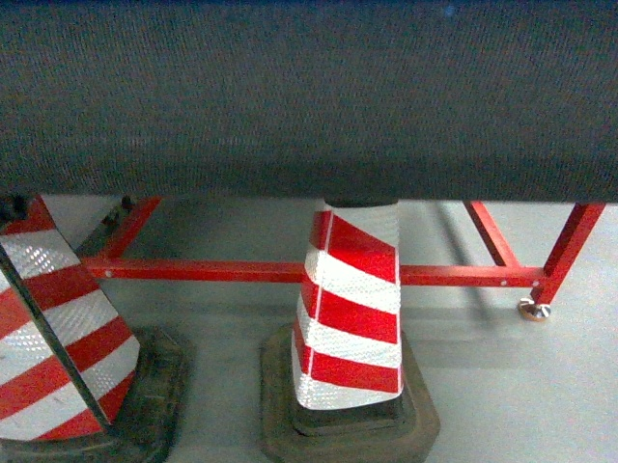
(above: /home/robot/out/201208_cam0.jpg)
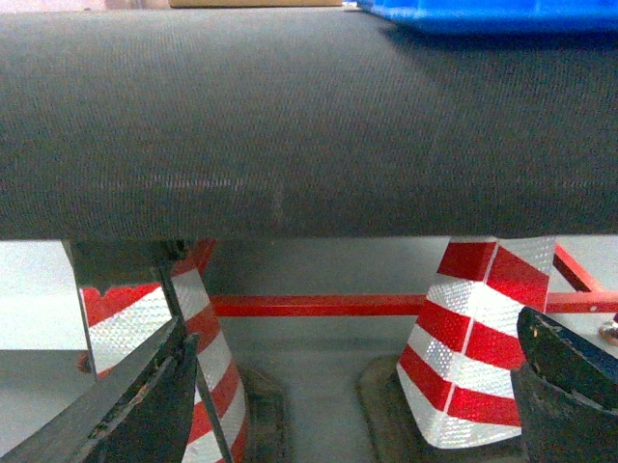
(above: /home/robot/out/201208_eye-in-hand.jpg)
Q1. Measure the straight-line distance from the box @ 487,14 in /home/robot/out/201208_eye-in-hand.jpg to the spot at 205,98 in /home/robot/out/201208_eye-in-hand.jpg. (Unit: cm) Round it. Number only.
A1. 10

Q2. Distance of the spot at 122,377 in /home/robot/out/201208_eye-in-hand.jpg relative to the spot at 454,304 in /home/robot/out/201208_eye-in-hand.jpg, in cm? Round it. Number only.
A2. 60

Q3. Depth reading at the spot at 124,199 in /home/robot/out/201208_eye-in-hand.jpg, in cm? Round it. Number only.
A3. 14

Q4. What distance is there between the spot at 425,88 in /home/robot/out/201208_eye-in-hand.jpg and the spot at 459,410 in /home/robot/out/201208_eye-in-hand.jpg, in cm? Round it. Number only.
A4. 65

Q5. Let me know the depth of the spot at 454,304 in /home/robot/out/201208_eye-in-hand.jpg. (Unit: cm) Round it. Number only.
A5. 62

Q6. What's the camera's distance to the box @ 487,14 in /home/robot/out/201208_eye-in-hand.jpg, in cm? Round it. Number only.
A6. 13

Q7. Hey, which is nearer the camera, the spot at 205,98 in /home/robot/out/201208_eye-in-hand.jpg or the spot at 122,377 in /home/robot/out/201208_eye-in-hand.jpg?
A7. spot at 122,377 in /home/robot/out/201208_eye-in-hand.jpg

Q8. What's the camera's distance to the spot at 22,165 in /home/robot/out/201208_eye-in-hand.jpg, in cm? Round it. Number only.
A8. 13

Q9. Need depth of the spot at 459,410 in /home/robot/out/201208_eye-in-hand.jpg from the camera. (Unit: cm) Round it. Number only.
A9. 66

